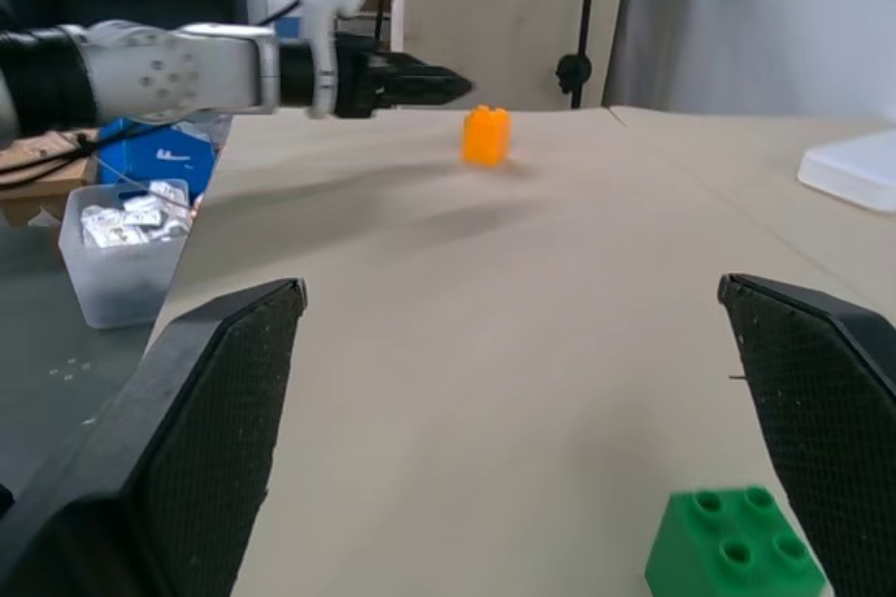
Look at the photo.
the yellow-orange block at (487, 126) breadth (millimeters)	40
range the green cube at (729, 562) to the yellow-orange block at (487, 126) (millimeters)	414
